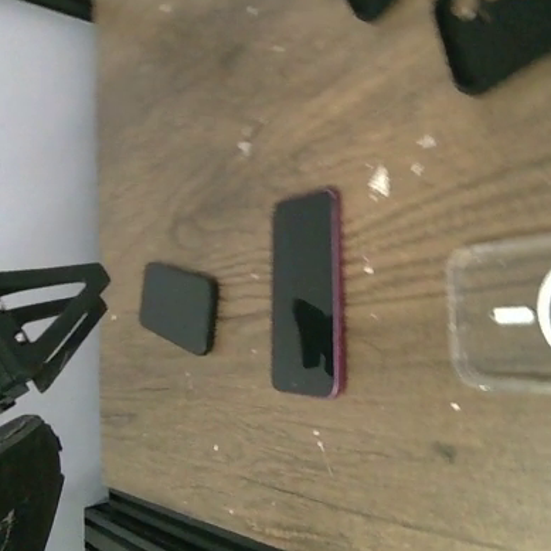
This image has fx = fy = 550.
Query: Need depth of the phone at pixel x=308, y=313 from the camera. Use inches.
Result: Maybe 15.8 in.
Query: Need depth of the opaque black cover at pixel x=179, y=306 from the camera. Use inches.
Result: Maybe 21.3 in.
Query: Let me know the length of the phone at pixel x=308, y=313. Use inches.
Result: Around 5.7 in, longest side.
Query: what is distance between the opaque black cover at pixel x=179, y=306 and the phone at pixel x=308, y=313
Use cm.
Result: I'd say 18.7 cm.
